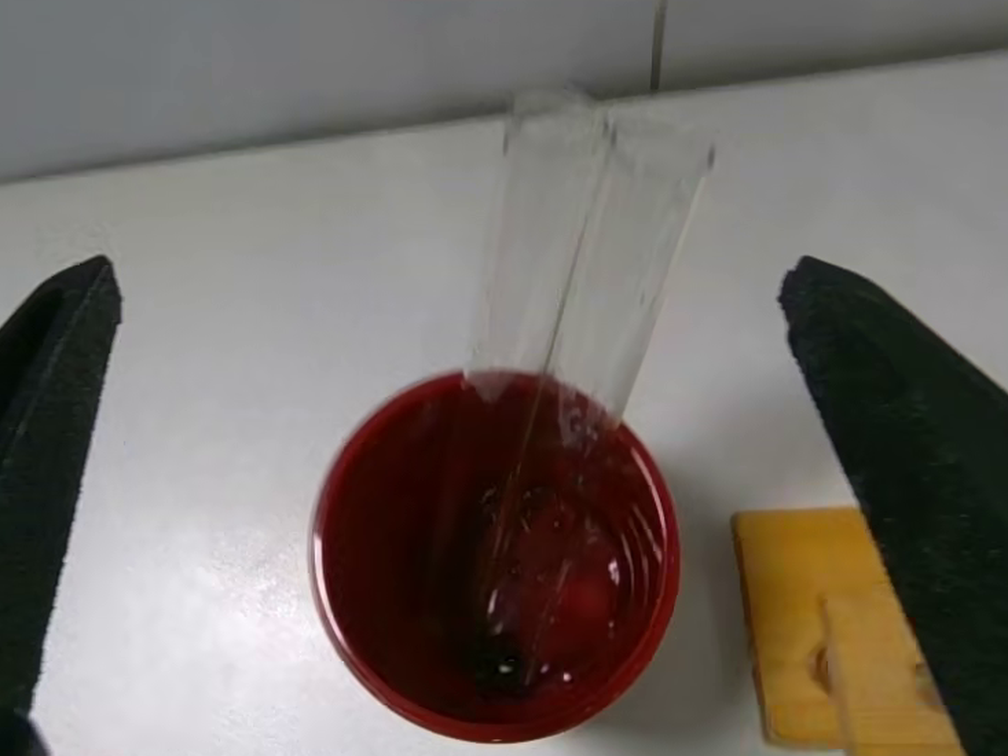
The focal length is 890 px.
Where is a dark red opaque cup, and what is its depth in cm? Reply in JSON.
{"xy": [403, 521], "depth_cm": 24.8}
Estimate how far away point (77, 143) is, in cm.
37.0
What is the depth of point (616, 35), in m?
0.311
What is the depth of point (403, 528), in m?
0.249
